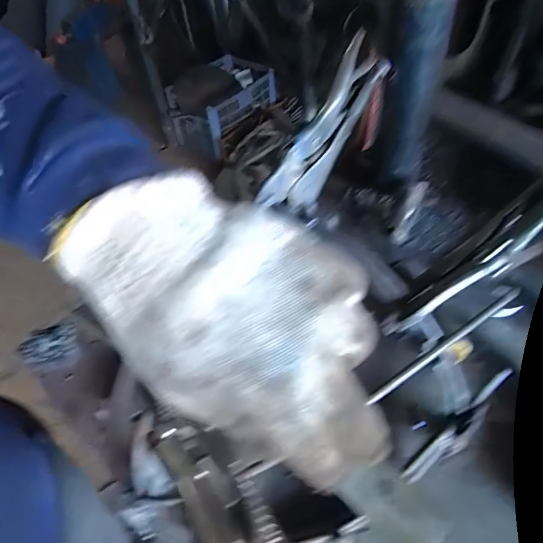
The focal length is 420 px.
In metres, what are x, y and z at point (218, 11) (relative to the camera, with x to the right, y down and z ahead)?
(-0.271, -1.330, 2.145)

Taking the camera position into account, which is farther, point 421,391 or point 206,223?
point 421,391

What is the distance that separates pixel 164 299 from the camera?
160mm

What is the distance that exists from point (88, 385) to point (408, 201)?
33.3 centimetres

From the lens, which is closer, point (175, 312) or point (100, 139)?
point (175, 312)

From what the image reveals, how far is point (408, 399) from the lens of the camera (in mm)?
313

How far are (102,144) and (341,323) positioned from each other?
132 millimetres

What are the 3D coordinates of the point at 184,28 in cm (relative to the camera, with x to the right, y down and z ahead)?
(-48.2, -135.4, 234.0)

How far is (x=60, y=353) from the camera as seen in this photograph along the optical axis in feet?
1.176

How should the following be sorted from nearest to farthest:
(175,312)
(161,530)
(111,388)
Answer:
(175,312) < (161,530) < (111,388)

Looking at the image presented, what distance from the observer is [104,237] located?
0.162 meters

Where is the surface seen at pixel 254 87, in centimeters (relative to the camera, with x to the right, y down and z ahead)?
(-7.7, -82.5, 188.5)

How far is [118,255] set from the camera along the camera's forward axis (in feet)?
0.533

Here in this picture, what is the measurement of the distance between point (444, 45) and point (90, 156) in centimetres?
32.9

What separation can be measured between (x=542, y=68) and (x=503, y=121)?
0.109 m

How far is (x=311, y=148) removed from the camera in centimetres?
31.0

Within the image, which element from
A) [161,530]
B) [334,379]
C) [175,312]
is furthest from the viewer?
[161,530]

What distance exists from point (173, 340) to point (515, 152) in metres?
0.447

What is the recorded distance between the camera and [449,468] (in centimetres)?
28.0

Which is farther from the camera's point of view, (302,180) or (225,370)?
(302,180)

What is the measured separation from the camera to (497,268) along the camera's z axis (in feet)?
0.740

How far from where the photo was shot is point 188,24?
7.627 feet

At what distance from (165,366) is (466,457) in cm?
23.0
